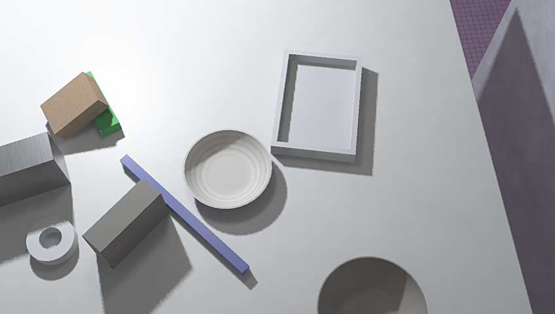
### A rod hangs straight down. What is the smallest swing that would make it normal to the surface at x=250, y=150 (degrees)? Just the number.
37

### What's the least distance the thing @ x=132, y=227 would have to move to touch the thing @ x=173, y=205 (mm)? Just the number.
5

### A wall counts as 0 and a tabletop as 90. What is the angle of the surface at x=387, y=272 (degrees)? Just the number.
29

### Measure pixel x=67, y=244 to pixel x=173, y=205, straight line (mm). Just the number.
155

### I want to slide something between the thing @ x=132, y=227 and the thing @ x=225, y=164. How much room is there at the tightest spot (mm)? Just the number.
39

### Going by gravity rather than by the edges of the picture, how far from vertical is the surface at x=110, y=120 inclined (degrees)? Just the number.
90

